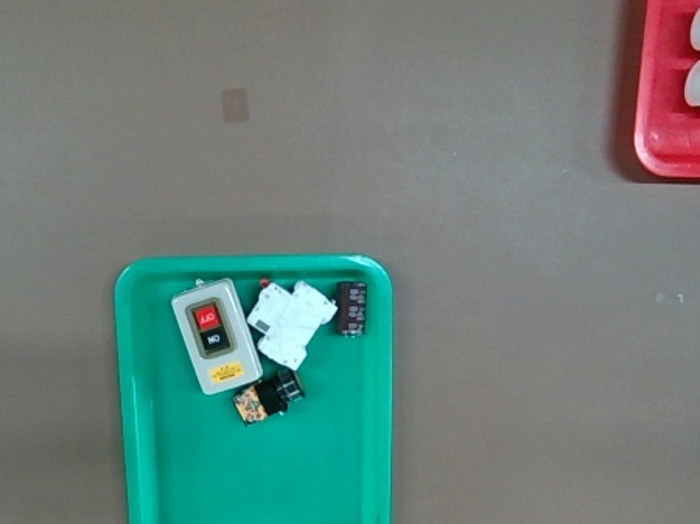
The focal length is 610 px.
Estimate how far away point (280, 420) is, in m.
0.619
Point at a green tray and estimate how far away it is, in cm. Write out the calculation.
Position in the image: (252, 495)
Opposite edges: (122, 421), (393, 416)
Size in pixels = sqrt((393 - 122)**2 + (421 - 416)**2) = 271 px
True size ~ 26.7 cm
Depth = focal length * true size / size in pixels = 610 * 26.7 / 271 = 60.1 cm
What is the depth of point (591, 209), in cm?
59.4
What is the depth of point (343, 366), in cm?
61.1
